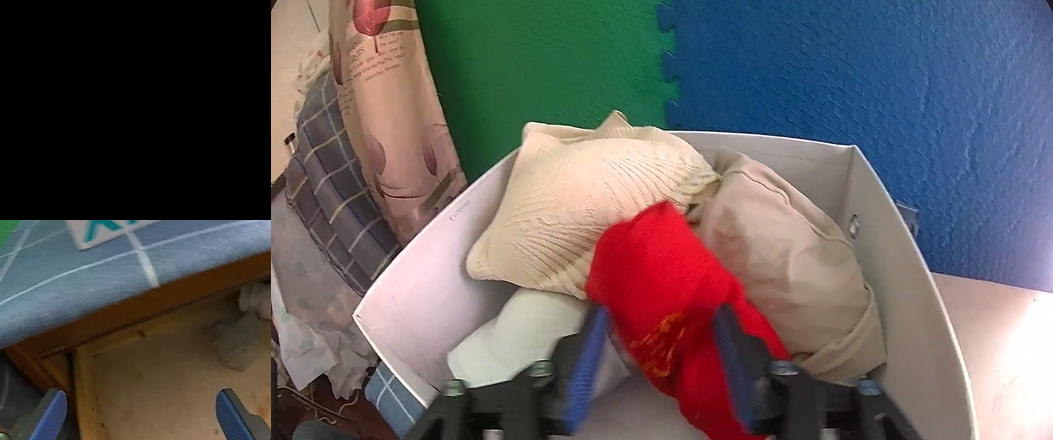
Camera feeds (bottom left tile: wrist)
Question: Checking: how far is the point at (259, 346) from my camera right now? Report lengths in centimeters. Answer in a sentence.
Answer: The point at (259, 346) is at a depth of 33.1 cm.

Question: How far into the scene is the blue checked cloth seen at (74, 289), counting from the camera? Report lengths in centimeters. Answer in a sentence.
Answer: From the viewpoint of this photo, the blue checked cloth seen at (74, 289) is 14.0 cm away.

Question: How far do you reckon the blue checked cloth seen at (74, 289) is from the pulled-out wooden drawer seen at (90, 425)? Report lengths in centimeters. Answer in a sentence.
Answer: Between the blue checked cloth seen at (74, 289) and the pulled-out wooden drawer seen at (90, 425), the distance is 17.9 cm.

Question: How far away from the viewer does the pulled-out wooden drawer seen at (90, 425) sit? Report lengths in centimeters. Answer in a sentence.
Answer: The pulled-out wooden drawer seen at (90, 425) lies at roughly 25.7 cm from the camera.

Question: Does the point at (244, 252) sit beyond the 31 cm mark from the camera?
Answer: no

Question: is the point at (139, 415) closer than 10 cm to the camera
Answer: no

